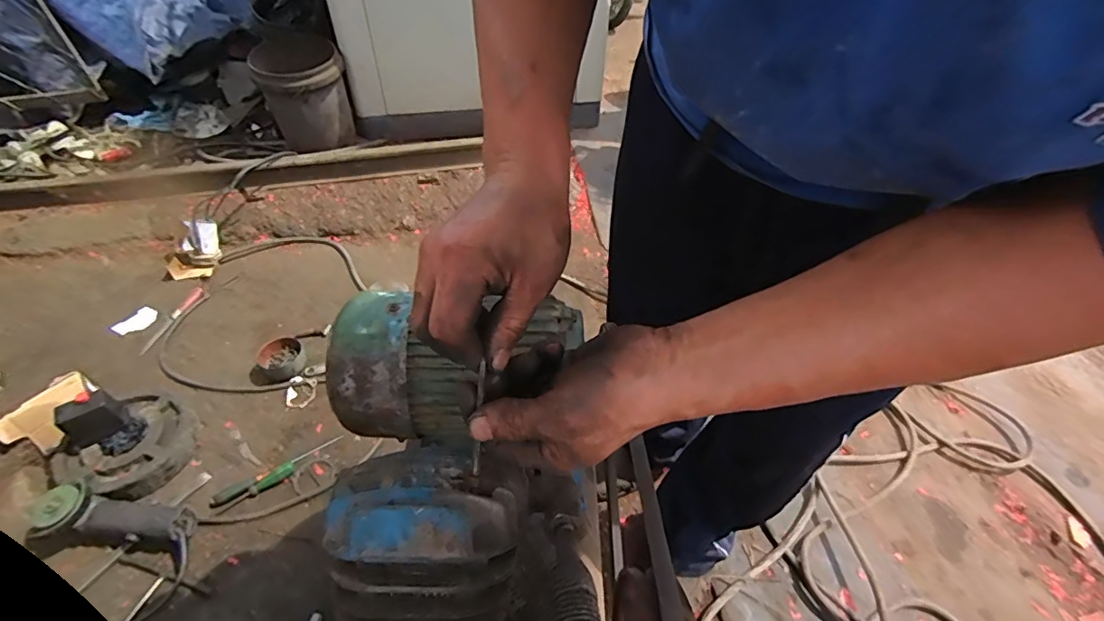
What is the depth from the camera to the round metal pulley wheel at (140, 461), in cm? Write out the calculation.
Edges: (56, 484), (166, 395)
Real span across the view ≈ 31.3 cm
Apparent span = sqrt((166 - 56)^2 + (484 - 395)^2) = 141 px
Focal length ≈ 510 px
Depth = focal length * real span / apparent span = 510 * 31.3 / 141 = 113.2 cm
